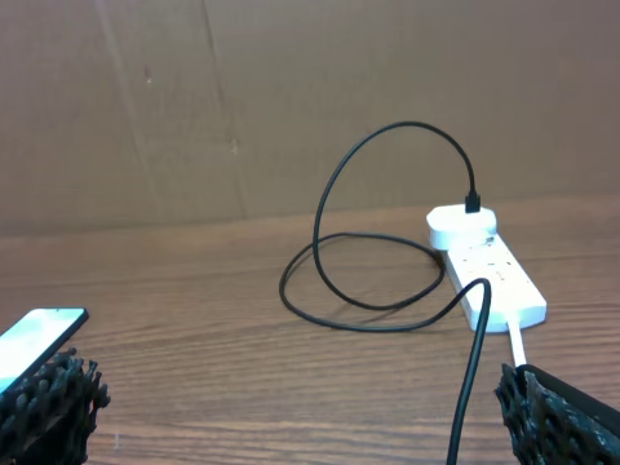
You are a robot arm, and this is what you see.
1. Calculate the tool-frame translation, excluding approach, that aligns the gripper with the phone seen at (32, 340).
left: 28.0 centimeters and down: 20.6 centimeters
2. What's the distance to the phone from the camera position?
42.3 centimeters
